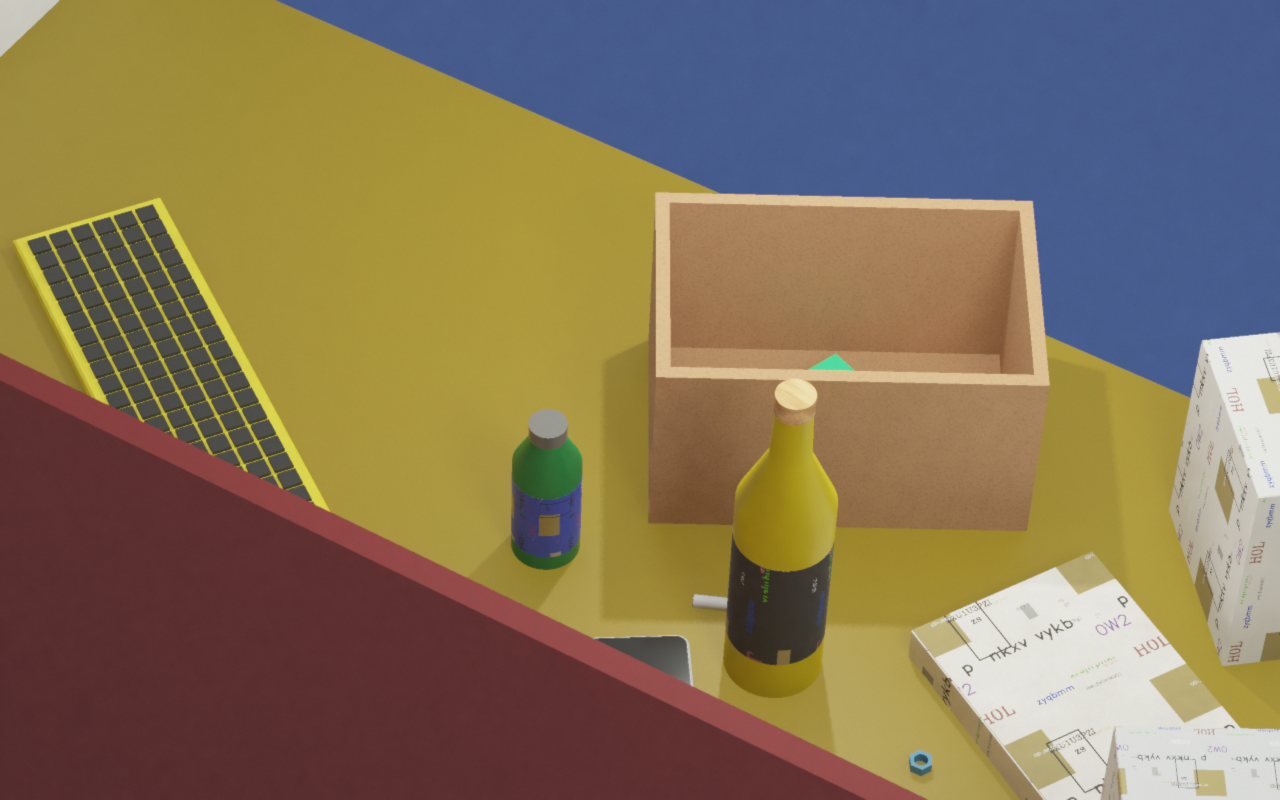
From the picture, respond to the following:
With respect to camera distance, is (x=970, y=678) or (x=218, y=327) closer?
(x=970, y=678)

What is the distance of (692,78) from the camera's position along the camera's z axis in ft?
15.146

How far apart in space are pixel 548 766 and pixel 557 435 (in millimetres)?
492

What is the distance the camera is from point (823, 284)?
328.6 centimetres

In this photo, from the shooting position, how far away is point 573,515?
3.146m

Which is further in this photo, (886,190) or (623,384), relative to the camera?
(886,190)

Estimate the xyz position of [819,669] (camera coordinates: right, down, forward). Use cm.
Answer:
(13.8, 20.6, 311.2)

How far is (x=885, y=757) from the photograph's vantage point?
10.052 ft

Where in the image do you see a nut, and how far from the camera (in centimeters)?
(922, 758), 306.0 centimeters

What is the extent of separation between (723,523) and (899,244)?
0.266 meters

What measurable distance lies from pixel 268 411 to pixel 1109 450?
2.227 feet

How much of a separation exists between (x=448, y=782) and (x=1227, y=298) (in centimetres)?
189.0

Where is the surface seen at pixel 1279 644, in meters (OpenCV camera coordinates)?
(0.492, 0.188, 3.125)

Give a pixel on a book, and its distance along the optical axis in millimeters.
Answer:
(1059, 678), 3080 millimeters

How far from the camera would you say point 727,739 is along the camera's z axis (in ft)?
8.250

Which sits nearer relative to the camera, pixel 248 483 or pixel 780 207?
pixel 248 483

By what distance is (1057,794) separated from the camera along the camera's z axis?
300.6 cm

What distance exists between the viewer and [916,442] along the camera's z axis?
314.4 cm

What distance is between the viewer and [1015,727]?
3047mm
